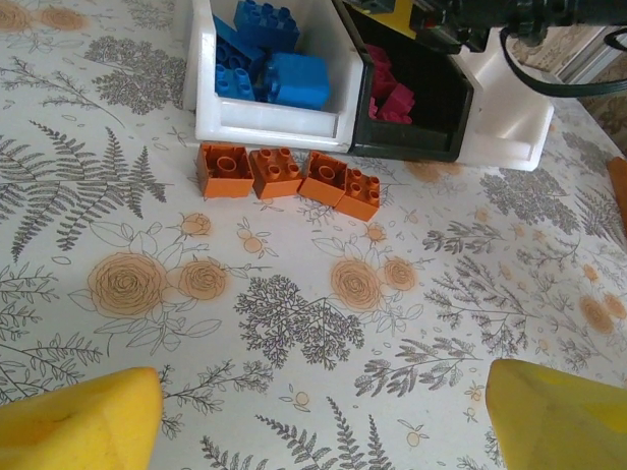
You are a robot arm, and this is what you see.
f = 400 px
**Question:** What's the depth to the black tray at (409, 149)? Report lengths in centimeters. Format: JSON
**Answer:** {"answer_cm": 34.8}

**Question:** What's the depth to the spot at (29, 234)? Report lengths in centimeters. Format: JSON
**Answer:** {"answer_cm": 21.4}

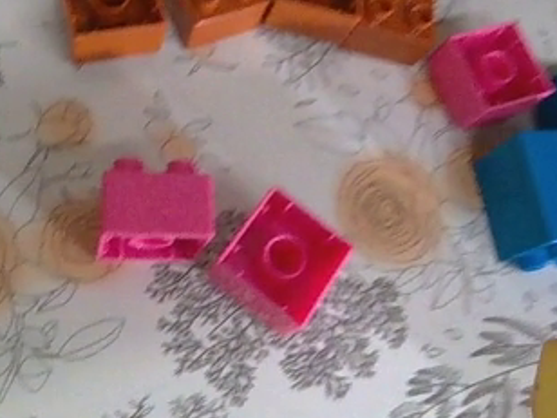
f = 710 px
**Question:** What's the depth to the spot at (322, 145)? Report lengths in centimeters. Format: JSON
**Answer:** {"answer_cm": 25.6}

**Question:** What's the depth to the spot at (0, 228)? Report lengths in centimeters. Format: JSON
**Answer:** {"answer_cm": 21.5}

